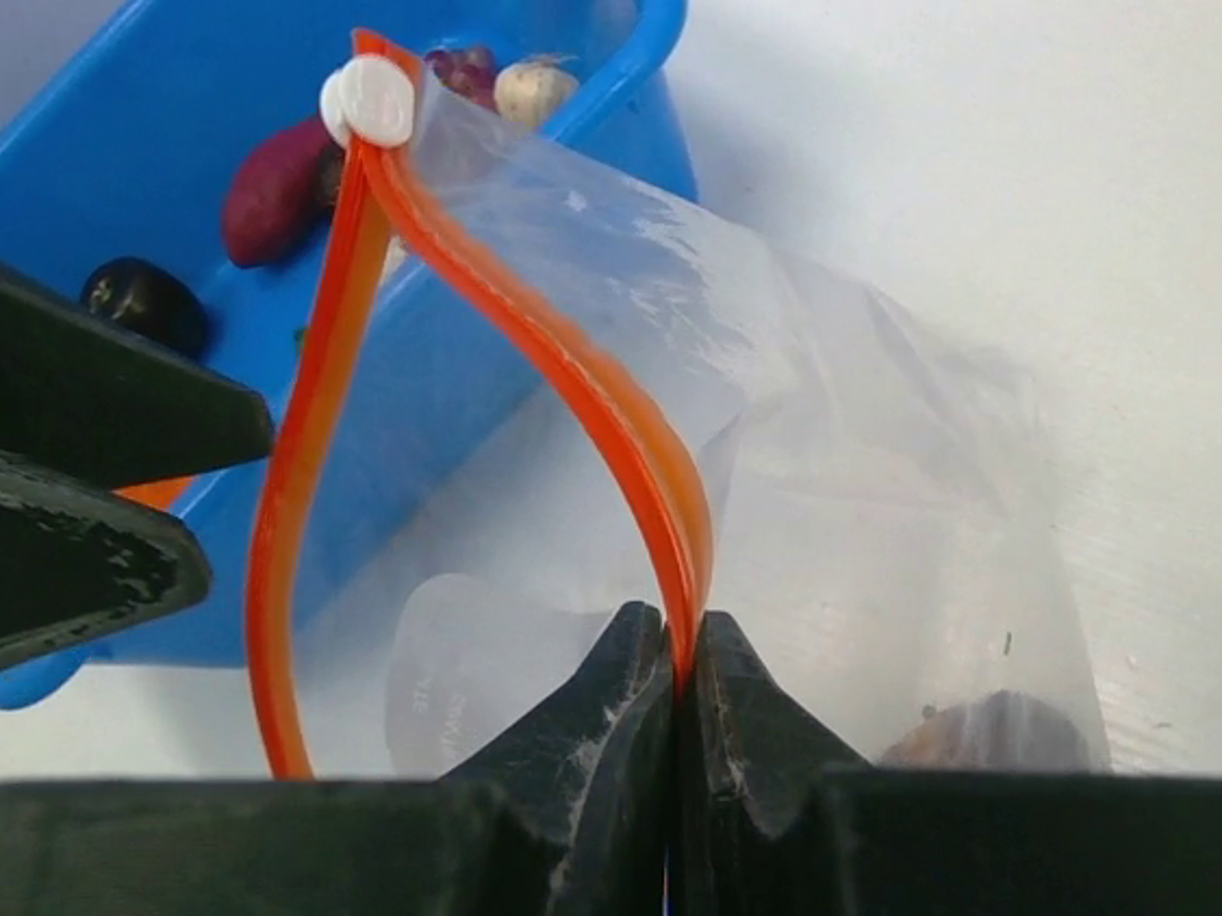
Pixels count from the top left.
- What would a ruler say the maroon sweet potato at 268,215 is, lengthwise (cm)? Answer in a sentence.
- The real-world length of the maroon sweet potato at 268,215 comes to approximately 7.7 cm.
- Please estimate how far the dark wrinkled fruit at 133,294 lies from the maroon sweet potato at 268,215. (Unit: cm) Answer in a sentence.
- A string stretched from the dark wrinkled fruit at 133,294 to the maroon sweet potato at 268,215 would measure 8.9 cm.
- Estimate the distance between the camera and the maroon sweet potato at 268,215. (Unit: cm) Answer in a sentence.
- The maroon sweet potato at 268,215 appears at a camera distance of 52.3 cm.
